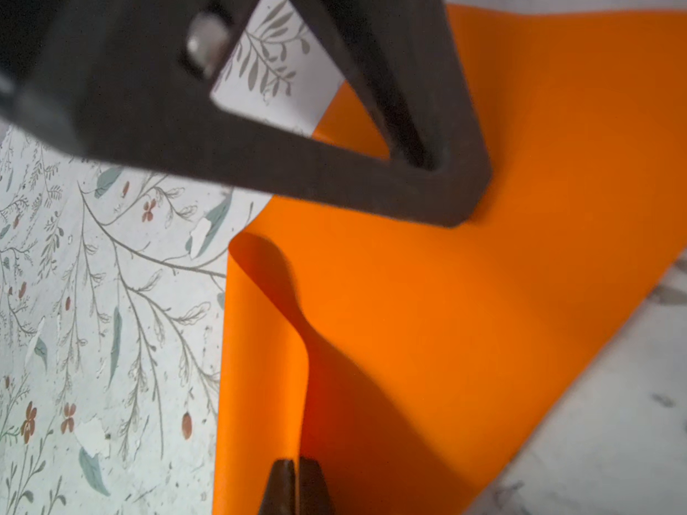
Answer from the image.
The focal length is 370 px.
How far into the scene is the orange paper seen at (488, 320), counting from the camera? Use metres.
0.085m
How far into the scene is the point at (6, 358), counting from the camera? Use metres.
0.221m
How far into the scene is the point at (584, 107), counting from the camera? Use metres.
0.089m
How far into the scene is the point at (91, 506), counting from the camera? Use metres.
0.139m
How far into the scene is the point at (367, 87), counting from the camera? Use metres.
0.083m
